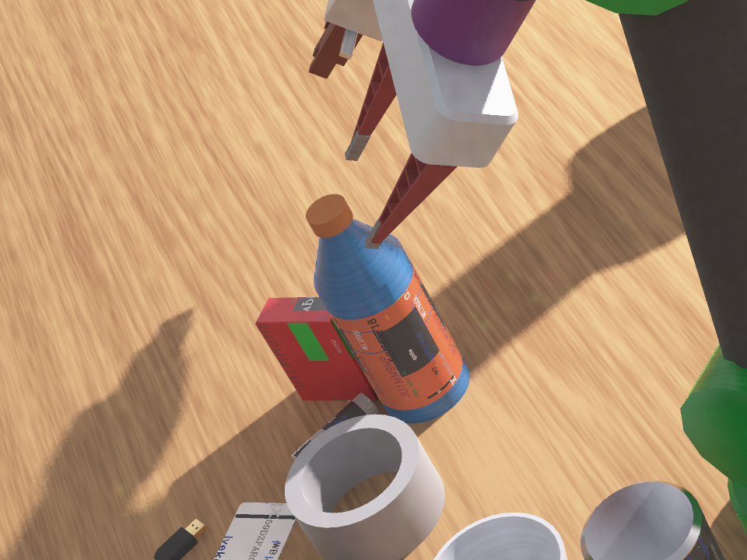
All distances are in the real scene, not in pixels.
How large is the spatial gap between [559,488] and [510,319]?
18.5 cm

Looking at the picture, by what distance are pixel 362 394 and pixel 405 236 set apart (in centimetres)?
19.5

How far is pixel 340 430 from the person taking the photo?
1456 millimetres

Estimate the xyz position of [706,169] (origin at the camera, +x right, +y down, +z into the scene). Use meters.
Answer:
(0.173, -0.057, 1.066)

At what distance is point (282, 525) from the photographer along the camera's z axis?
1481mm

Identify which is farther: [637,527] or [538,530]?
[538,530]

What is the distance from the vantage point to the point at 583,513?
4.504 feet

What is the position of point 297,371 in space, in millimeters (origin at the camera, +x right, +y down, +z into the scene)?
(-57, 69, 1544)

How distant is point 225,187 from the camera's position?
182.2cm

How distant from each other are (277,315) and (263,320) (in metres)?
0.01

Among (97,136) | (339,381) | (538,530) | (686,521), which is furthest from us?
(97,136)

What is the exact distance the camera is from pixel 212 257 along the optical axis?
1754 millimetres

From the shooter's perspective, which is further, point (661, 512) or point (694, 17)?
point (661, 512)

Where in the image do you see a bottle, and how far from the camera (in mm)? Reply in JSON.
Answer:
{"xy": [385, 316], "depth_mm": 1434}

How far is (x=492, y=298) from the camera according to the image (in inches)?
61.73

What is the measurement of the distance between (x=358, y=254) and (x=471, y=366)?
15.7 cm

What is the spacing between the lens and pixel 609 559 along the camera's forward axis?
1.19 m

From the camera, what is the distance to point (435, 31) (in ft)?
3.89
